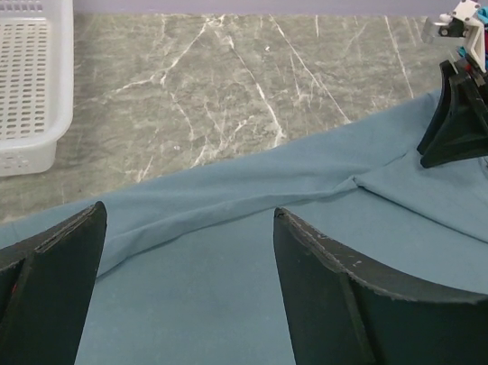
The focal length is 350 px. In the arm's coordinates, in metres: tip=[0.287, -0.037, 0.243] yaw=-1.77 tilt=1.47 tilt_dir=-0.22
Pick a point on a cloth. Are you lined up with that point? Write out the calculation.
Cloth: pixel (188, 314)
Going straight down, the gripper lands at: (164, 321)
Offset right in the image ≈ 0.024 m
Offset up in the image ≈ 0.008 m
Image right, in the arm's axes = (cos(yaw), sin(yaw)) = (cos(-1.77), sin(-1.77)) = (-0.198, -0.980)
Image up, in the arm's axes = (-sin(yaw), cos(yaw)) = (0.980, -0.198)
Move = offset right × image right + offset up × image up = 0.024 × (-0.198, -0.980) + 0.008 × (0.980, -0.198) = (0.003, -0.025) m
Target = tip + move = (0.287, -0.037) + (0.003, -0.025) = (0.290, -0.062) m
Length of the move = √(0.003² + (-0.025)²) = 0.025 m
Lined up (within 0.02 m)? 0.025 ≥ 0.02, so no
